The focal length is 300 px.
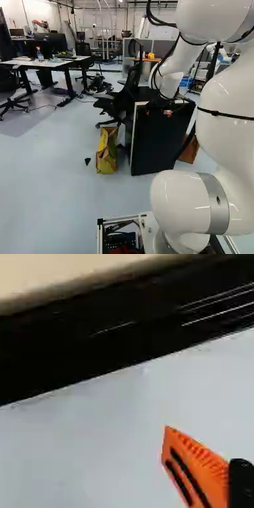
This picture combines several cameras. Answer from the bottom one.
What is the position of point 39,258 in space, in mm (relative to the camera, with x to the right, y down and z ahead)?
(-43, -61, 141)

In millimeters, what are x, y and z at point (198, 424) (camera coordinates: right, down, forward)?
(215, 137, 1029)

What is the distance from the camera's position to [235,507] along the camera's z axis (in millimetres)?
132

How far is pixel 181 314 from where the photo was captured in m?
0.172

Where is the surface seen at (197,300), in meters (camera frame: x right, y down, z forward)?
(0.036, -0.043, 0.174)

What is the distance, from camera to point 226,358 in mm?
1065

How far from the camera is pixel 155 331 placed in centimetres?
17.0

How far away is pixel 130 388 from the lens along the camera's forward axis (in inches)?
38.68

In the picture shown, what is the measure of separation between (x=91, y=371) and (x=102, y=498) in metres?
0.855

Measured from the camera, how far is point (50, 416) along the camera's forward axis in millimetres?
908

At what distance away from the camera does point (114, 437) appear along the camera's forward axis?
95.7 cm

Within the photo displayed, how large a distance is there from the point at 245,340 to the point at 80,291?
39.89 inches

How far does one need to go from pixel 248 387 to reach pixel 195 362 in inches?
7.21

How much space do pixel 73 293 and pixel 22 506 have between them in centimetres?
88.2

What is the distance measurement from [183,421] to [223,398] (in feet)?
0.484

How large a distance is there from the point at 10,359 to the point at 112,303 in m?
0.061

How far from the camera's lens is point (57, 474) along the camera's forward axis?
0.902 metres

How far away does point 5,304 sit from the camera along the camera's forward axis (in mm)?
138
